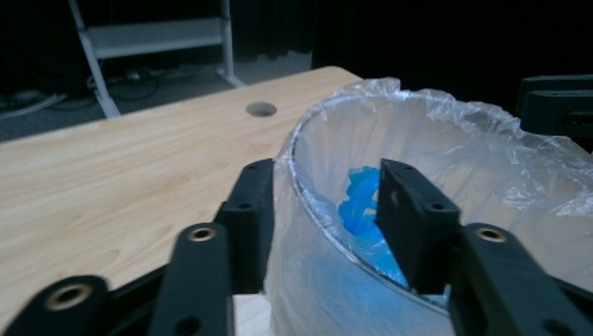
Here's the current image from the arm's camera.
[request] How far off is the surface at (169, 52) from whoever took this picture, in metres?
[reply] ~1.945 m
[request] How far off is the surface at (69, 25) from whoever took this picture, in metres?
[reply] ~1.472 m
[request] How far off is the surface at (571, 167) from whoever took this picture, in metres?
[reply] ~0.175 m
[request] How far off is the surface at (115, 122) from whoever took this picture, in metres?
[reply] ~0.425 m
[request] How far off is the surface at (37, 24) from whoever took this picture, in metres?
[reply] ~1.433 m
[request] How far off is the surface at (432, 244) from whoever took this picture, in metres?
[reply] ~0.073 m
